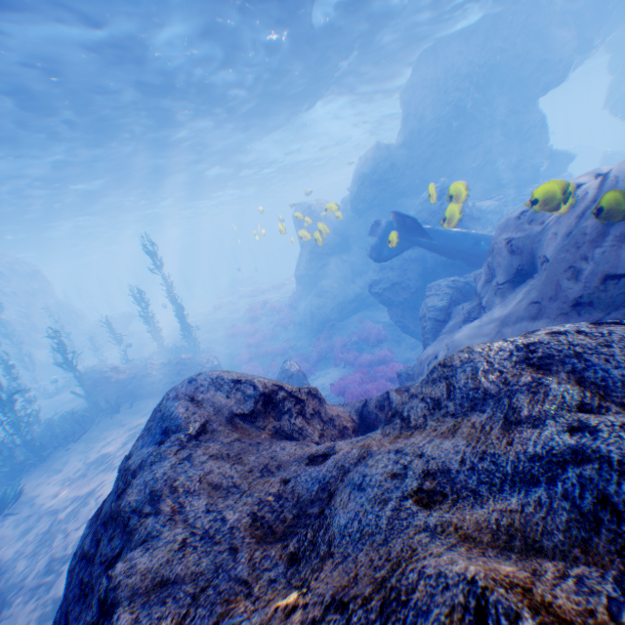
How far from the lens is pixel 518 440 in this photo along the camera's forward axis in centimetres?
136

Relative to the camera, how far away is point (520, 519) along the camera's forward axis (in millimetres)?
1120

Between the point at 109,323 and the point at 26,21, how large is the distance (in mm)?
14807

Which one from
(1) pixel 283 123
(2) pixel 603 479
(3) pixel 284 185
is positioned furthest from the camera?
(3) pixel 284 185

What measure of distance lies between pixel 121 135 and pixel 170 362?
12.8 metres

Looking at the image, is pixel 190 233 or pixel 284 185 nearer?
pixel 284 185

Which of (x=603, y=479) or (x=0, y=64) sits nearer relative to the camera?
(x=603, y=479)

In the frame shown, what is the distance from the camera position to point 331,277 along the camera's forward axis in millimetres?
20281

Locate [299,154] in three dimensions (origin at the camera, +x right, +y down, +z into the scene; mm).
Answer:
(-1428, -17081, 33844)

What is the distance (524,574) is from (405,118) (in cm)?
2316

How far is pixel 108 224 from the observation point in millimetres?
37031

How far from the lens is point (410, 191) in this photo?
19.7 metres

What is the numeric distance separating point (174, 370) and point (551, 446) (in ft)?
54.6

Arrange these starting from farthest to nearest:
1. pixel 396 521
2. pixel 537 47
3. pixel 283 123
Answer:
pixel 283 123 > pixel 537 47 > pixel 396 521

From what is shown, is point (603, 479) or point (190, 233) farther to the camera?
point (190, 233)

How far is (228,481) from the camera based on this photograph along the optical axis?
2139 mm

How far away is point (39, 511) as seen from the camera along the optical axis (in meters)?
8.34

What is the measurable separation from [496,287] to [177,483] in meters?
6.90

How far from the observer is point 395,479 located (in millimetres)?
1509

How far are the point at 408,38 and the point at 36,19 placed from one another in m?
16.6

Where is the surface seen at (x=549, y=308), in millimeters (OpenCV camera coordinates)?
(3567, -66, 4707)

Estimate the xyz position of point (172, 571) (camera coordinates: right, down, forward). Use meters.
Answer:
(-0.71, 1.32, 1.59)

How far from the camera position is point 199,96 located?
15828mm
